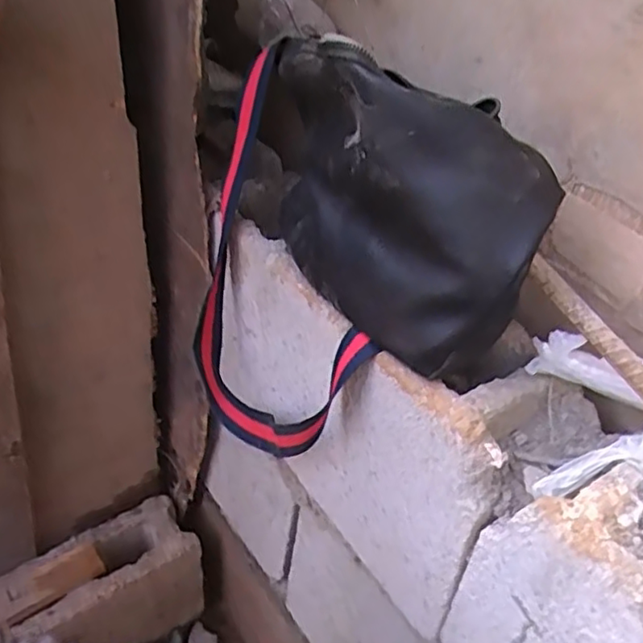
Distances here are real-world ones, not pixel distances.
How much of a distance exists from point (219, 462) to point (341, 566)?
9.50 inches

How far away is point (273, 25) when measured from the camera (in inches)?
21.80

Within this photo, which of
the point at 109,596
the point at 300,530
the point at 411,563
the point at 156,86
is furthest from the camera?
the point at 109,596

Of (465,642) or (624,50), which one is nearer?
(624,50)

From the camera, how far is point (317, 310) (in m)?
0.46

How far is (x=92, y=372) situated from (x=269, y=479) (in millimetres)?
220

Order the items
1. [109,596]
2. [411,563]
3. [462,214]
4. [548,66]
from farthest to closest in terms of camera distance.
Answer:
[109,596], [411,563], [548,66], [462,214]

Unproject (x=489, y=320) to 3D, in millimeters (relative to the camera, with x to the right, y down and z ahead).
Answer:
(95, -1, 356)

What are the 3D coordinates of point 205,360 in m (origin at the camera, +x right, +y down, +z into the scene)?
(-0.099, 0.033, 0.540)

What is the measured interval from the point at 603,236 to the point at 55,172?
0.41m

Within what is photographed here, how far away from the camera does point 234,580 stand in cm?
85.0

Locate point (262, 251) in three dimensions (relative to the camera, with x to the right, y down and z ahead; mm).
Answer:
(-48, -57, 514)

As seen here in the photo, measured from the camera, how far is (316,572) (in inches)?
24.52

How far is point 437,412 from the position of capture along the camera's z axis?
1.247ft

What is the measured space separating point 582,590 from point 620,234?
21.1 cm

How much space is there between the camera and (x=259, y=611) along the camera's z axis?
83.5cm

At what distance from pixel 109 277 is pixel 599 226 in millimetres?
434

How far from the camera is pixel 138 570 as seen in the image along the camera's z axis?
75.5 cm

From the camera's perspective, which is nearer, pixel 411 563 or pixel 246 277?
pixel 411 563

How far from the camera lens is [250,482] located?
0.70 m

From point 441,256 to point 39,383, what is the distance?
1.568 ft

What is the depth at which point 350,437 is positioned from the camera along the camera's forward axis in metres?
0.47

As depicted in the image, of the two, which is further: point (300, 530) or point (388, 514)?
point (300, 530)
